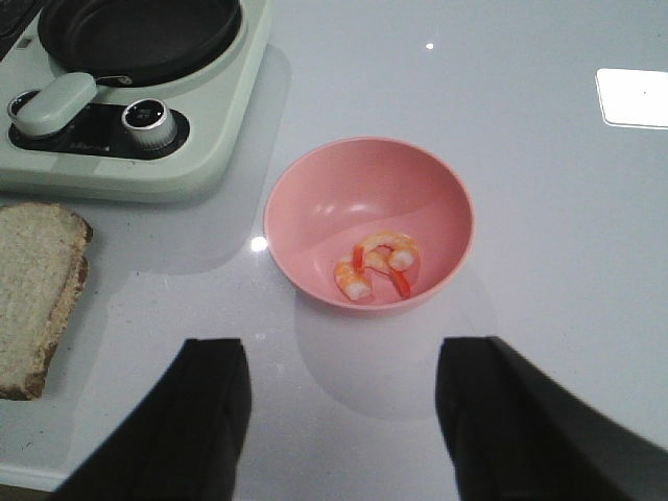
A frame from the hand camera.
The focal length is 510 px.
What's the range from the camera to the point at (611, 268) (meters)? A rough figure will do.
0.36 metres

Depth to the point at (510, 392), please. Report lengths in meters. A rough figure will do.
0.09 metres

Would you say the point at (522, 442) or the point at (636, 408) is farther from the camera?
the point at (636, 408)

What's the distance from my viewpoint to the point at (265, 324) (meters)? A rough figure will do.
0.35 metres

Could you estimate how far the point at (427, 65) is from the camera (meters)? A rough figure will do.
0.49 metres

